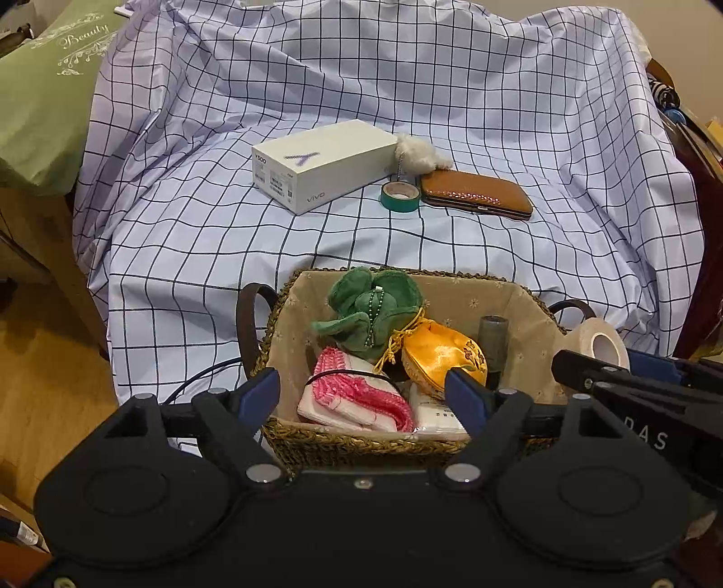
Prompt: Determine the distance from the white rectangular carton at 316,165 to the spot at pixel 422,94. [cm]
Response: I'd say 34.0 cm.

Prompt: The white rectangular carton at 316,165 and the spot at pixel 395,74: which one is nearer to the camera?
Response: Should be the white rectangular carton at 316,165.

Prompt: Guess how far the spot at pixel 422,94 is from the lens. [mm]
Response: Roughly 529 mm.

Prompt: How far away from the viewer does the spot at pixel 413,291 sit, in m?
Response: 0.285 m or so.

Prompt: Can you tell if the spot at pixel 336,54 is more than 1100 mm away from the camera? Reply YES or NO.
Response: NO

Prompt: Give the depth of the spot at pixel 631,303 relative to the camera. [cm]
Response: Looks like 31.5 cm.

